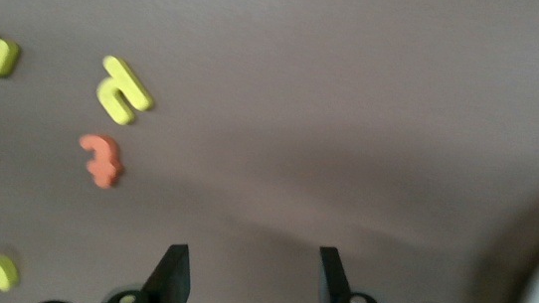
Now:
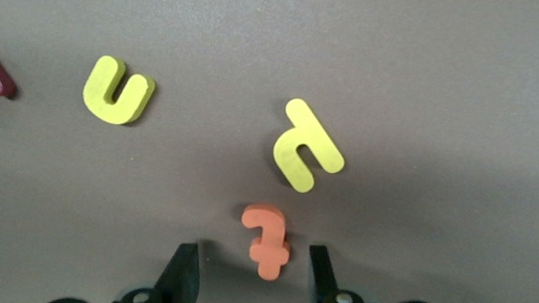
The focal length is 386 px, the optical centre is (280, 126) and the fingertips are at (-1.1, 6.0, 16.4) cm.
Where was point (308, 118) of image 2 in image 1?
[119, 70]
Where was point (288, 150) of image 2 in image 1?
[107, 93]
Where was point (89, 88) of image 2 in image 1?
out of view
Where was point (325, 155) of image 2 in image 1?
[134, 97]
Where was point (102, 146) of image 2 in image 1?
out of view
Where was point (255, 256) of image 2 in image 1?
[91, 170]
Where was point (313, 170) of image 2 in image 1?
[128, 108]
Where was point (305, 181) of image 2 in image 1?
[122, 116]
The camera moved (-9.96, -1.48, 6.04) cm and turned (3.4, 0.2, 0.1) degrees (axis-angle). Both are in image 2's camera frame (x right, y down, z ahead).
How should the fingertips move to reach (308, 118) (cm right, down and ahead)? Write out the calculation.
In image 1: (119, 70)
Lens distortion: small
With the camera's turn undone = (119, 70) rotated by (-3.4, -0.2, -0.1) degrees = (118, 93)
Parallax in x = 118 − 308 = -190 px
Pixels from centre = 118 − 280 = -162 px
Depth = (focal length × move right − pixels from centre × move ahead) ÷ parallax = (386 × (-9.96) − (-162) × 6.04) ÷ (-190) = (-3844.56 − (-978.48)) ÷ (-190) = -2866.08 ÷ (-190) = 15.1 cm
Right of the camera = (x − centre x) × depth ÷ focal length = (308 − 280) × 15.1 ÷ 386 = 1.1 cm
Down from the camera = (y − centre y) × depth ÷ focal length = (118 − 126) × 15.1 ÷ 386 = -0.3 cm
Offset = (right, down, depth) − fingertips = (1.1, -0.3, 15.1) − (-1.1, 6.0, 16.4) = (2.2, -6.3, -1.3) cm
Is that point where the fingertips would close? no
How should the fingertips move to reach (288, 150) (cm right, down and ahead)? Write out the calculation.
In image 1: (107, 93)
Lens distortion: small
With the camera's turn undone = (107, 93) rotated by (-3.4, -0.2, -0.1) degrees = (106, 116)
Parallax in x = 106 − 288 = -182 px
Pixels from centre = 106 − 280 = -174 px
Depth = (focal length × move right − pixels from centre × move ahead) ÷ parallax = (386 × (-9.96) − (-174) × 6.04) ÷ (-182) = (-3844.56 − (-1050.96)) ÷ (-182) = -2793.6 ÷ (-182) = 15.3 cm
Right of the camera = (x − centre x) × depth ÷ focal length = (288 − 280) × 15.3 ÷ 386 = 0.3 cm
Down from the camera = (y − centre y) × depth ÷ focal length = (150 − 126) × 15.3 ÷ 386 = 1.0 cm
Offset = (right, down, depth) − fingertips = (0.3, 1.0, 15.3) − (-1.1, 6.0, 16.4) = (1.4, -5.0, -1.1) cm
Is that point where the fingertips would close? no
